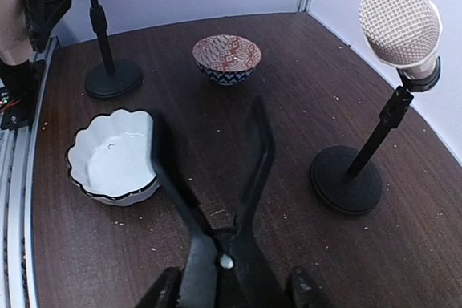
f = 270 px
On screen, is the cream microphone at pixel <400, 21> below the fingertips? No
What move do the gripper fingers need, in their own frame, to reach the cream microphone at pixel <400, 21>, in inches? Right 3.2 inches, up 3.7 inches, forward 2.3 inches
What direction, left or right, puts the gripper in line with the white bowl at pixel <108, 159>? Left
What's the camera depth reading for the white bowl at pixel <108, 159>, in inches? 13.6 inches
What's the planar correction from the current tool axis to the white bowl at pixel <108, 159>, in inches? Left 6.6 inches, down 3.3 inches
